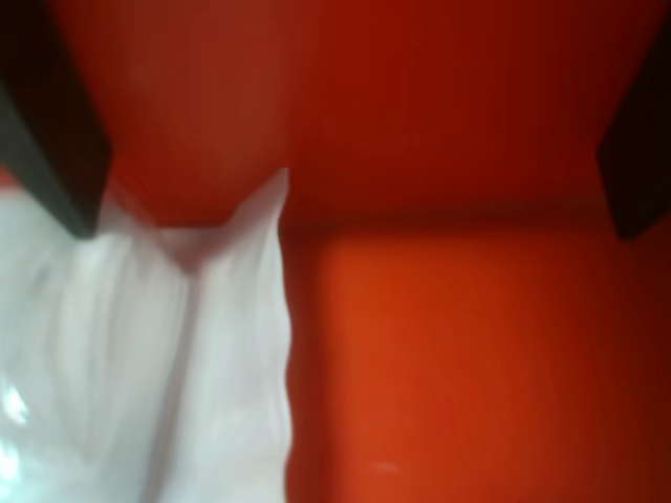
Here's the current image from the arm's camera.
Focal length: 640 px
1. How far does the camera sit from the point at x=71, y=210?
9.8 centimetres
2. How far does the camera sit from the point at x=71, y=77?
9.5 centimetres
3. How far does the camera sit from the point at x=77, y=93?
9.7 centimetres
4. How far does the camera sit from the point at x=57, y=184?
9.3 centimetres
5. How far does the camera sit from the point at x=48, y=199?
9.6 centimetres
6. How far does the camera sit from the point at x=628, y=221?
10.4 centimetres
